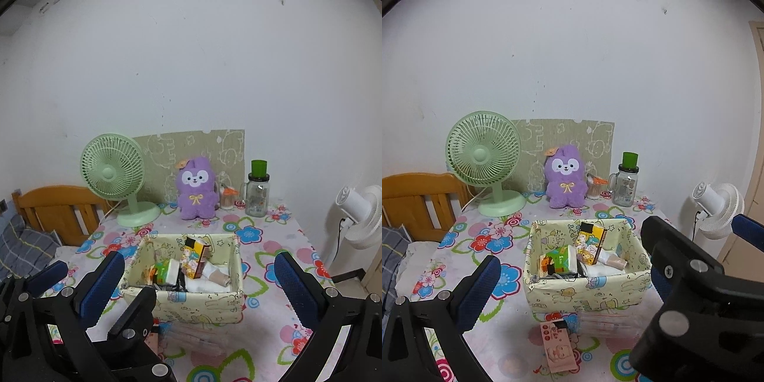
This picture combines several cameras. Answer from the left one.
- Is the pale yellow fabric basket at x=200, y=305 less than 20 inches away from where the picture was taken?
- Yes.
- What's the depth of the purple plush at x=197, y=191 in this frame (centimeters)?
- 59.5 centimeters.
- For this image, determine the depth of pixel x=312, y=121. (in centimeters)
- 56.0 centimeters.
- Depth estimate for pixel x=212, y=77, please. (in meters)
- 0.555 meters.
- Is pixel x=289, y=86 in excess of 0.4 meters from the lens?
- Yes.
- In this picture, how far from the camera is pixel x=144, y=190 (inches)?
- 29.5 inches.
